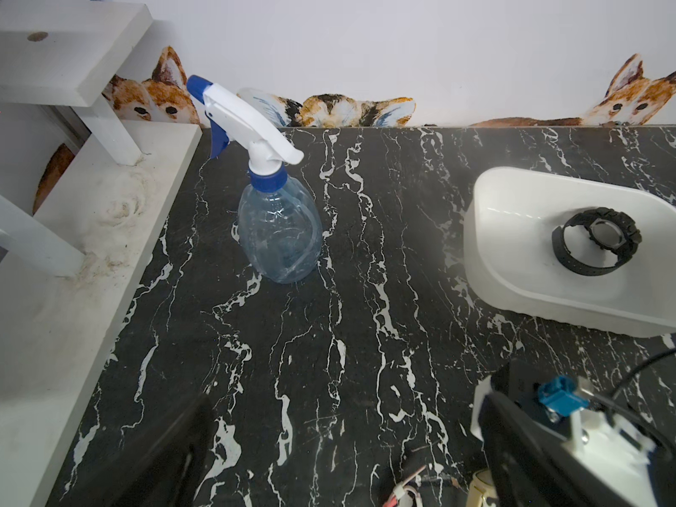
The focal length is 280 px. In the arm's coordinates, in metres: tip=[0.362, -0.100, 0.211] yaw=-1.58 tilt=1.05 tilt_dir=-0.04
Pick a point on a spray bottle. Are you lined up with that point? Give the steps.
Spray bottle: pixel (277, 228)
Going straight down, the gripper lands at: (337, 431)
Error right in the picture: about -0.058 m
Error up in the picture: about 0.144 m
Picture right, in the arm's axes = (cos(yaw), sin(yaw)) = (cos(-1.58), sin(-1.58)) = (-0.009, -1.000)
Picture up, in the arm's axes = (-sin(yaw), cos(yaw)) = (1.000, -0.009)
Move = error right * picture right + error up * picture up = -0.058 * (-0.009, -1.000) + 0.144 * (1.000, -0.009) = (0.145, 0.057) m
Goal = tip + move = (0.362, -0.100) + (0.145, 0.057) = (0.507, -0.043) m
Distance to move = sqrt(0.145^2 + 0.057^2) = 0.156 m
Lined up (within 0.02 m)? 0.156 >= 0.02, so no
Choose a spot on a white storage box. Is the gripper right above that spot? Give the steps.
White storage box: pixel (517, 210)
Going straight down, the gripper lands at: (337, 431)
Error right in the picture: about 0.228 m
Error up in the picture: about 0.226 m
Picture right, in the arm's axes = (cos(yaw), sin(yaw)) = (cos(-1.58), sin(-1.58)) = (-0.009, -1.000)
Picture up, in the arm's axes = (-sin(yaw), cos(yaw)) = (1.000, -0.009)
Move = error right * picture right + error up * picture up = 0.228 * (-0.009, -1.000) + 0.226 * (1.000, -0.009) = (0.224, -0.230) m
Goal = tip + move = (0.362, -0.100) + (0.224, -0.230) = (0.586, -0.330) m
Distance to move = sqrt(0.224^2 + (-0.230)^2) = 0.321 m
Lined up (within 0.02 m)? 0.321 >= 0.02, so no
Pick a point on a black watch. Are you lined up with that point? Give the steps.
Black watch: pixel (596, 239)
Going straight down, the gripper lands at: (337, 431)
Error right in the picture: about 0.309 m
Error up in the picture: about 0.183 m
Picture right, in the arm's axes = (cos(yaw), sin(yaw)) = (cos(-1.58), sin(-1.58)) = (-0.009, -1.000)
Picture up, in the arm's axes = (-sin(yaw), cos(yaw)) = (1.000, -0.009)
Move = error right * picture right + error up * picture up = 0.309 * (-0.009, -1.000) + 0.183 * (1.000, -0.009) = (0.180, -0.311) m
Goal = tip + move = (0.362, -0.100) + (0.180, -0.311) = (0.542, -0.411) m
Distance to move = sqrt(0.180^2 + (-0.311)^2) = 0.359 m
Lined up (within 0.02 m)? 0.359 >= 0.02, so no
